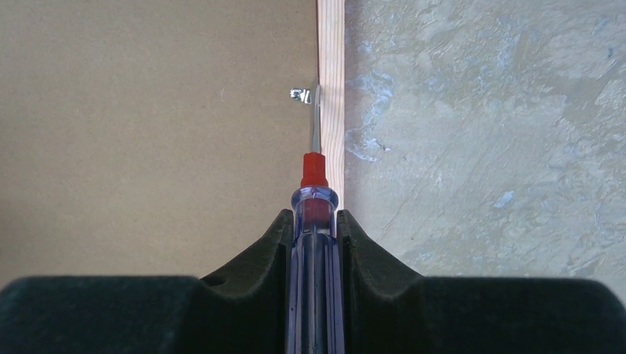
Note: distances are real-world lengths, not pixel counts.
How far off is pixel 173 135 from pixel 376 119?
135 mm

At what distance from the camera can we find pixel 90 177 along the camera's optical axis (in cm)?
24.2

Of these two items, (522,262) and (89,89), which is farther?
(522,262)

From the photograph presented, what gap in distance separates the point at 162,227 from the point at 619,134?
0.321m

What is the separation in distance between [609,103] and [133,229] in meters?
0.336

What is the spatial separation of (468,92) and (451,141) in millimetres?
33

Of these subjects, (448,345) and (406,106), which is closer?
(448,345)

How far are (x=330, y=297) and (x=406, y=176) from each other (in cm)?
15.0

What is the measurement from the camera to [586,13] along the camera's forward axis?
19.0cm

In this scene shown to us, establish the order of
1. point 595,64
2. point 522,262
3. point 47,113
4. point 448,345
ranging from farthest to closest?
point 522,262
point 47,113
point 595,64
point 448,345

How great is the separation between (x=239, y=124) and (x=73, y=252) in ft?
0.571

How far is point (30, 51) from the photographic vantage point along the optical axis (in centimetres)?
21.2

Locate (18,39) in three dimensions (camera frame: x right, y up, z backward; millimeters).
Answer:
(-180, 84, -210)

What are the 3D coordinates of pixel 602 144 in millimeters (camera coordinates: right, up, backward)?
(192, 21, -218)

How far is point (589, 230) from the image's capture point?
24.3 cm

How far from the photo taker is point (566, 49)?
0.648 feet

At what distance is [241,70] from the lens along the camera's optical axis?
0.209 m

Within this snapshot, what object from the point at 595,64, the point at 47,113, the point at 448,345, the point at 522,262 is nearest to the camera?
the point at 448,345

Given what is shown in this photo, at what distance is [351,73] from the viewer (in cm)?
21.1

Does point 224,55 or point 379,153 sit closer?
point 224,55

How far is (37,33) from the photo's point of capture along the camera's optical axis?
0.208m

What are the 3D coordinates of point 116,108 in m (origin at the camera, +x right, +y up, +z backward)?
(-0.128, 0.045, -0.222)

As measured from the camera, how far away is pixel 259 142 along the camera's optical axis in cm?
22.7
